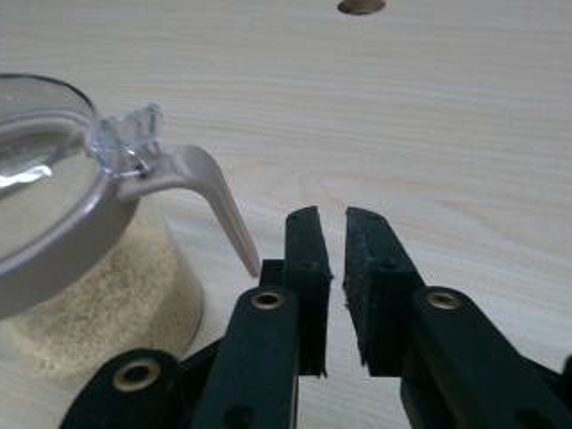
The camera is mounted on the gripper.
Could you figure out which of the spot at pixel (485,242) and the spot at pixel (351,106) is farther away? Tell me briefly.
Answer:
Looks like the spot at pixel (351,106).
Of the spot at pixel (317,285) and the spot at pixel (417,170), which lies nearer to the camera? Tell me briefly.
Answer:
Closer: the spot at pixel (317,285)
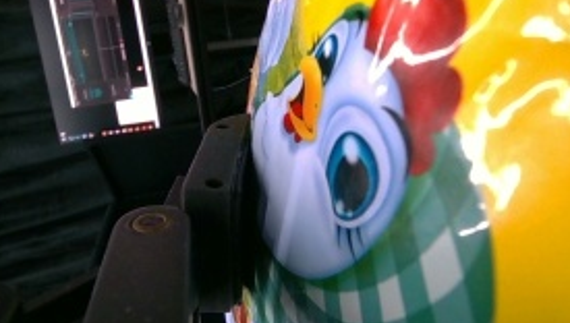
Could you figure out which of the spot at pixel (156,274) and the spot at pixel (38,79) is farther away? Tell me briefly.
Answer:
Looks like the spot at pixel (38,79).
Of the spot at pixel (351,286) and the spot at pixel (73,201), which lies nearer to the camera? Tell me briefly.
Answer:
Closer: the spot at pixel (351,286)
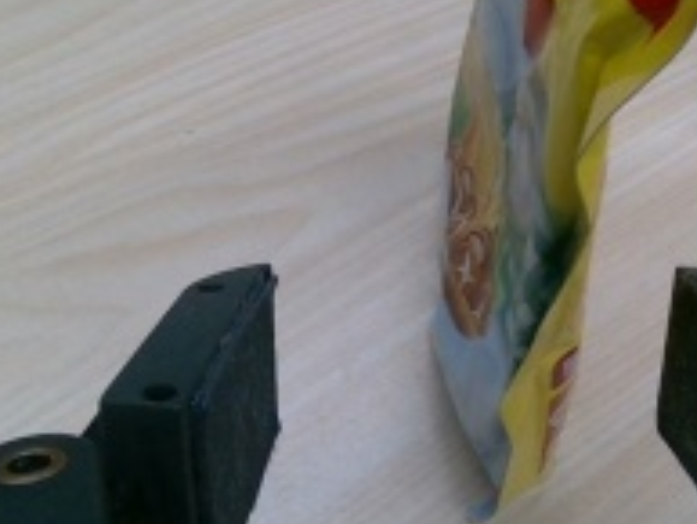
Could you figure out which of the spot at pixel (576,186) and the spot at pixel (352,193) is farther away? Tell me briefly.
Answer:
Looks like the spot at pixel (352,193).
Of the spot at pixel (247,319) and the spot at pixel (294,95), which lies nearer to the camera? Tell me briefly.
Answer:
Closer: the spot at pixel (247,319)
